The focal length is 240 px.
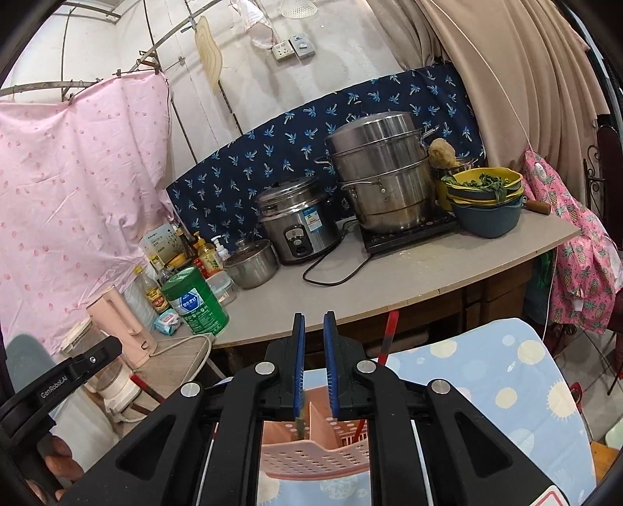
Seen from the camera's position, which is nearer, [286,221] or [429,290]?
[429,290]

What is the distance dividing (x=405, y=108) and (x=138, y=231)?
4.096 ft

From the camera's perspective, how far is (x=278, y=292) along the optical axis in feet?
2.35

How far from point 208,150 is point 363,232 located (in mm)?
865

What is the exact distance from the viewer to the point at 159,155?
36.37 inches

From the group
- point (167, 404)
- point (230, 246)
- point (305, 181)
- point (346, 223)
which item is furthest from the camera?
point (230, 246)

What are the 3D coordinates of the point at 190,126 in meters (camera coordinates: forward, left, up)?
(0.970, 0.625, 0.688)

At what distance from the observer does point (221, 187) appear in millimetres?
1010

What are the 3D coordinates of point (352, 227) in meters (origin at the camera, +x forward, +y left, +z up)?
(0.955, -0.158, 0.137)

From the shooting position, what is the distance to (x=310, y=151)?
0.90 metres

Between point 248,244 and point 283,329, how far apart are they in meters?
0.38

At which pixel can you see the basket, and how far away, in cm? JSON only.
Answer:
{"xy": [311, 459], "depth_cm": 19.9}

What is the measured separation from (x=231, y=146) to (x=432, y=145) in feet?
2.59

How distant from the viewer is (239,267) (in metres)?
0.77

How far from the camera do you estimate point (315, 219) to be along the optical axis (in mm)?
761

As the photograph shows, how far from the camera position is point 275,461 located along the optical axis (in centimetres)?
20.6

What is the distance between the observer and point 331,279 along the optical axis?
65.5 cm

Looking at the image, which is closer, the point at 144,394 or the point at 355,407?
the point at 355,407

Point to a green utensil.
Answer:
(300, 422)
